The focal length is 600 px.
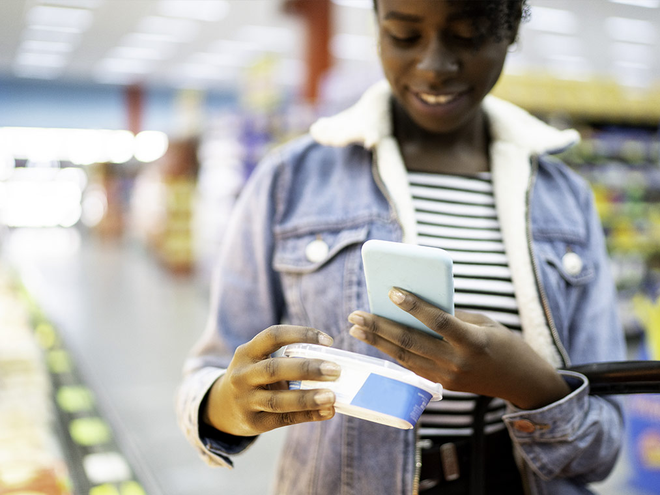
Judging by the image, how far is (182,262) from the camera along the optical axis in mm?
8904

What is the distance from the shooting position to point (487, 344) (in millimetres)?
725

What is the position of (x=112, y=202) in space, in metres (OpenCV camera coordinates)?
(-5.17, -1.08, 14.37)

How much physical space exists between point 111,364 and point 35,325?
1278 mm

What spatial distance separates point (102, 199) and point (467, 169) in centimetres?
1470

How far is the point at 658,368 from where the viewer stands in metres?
0.82

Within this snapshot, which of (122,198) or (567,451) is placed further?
(122,198)

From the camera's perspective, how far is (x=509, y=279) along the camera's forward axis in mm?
988

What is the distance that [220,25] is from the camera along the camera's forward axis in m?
11.8

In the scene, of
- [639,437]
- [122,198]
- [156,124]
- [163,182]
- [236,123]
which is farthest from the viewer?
[156,124]

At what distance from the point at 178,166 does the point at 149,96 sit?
454 inches

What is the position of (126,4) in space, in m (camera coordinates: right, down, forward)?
(-3.49, -4.16, 10.35)

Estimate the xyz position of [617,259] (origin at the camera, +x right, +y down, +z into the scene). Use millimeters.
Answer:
(2790, 117, 5835)

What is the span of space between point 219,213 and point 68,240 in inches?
354

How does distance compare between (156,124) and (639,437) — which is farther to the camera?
(156,124)

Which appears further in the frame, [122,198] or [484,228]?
[122,198]

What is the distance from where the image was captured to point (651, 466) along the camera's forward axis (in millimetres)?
3214

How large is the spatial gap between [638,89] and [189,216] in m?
6.09

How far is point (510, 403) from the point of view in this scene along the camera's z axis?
89 centimetres

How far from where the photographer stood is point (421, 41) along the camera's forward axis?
3.02ft

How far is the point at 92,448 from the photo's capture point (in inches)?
89.7

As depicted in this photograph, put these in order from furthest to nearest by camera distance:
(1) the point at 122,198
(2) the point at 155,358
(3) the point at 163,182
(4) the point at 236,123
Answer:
(1) the point at 122,198
(3) the point at 163,182
(4) the point at 236,123
(2) the point at 155,358

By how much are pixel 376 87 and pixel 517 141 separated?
28 centimetres
